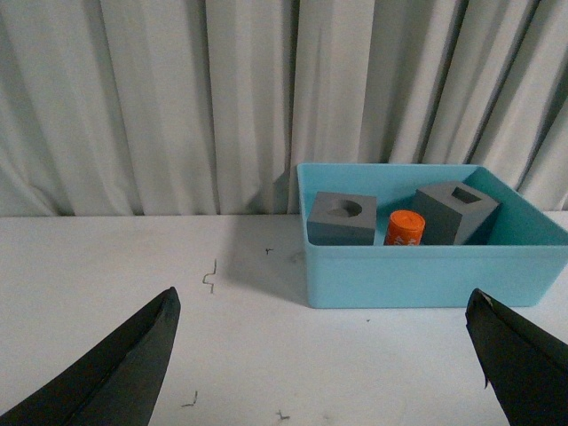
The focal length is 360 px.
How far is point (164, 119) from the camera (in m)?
0.528
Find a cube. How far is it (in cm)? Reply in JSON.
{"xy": [342, 219], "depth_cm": 45.7}
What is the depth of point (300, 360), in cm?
38.1
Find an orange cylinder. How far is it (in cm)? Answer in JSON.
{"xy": [405, 230], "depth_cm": 45.7}
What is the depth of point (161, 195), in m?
0.609
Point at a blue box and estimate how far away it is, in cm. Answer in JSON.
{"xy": [393, 280], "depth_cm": 41.4}
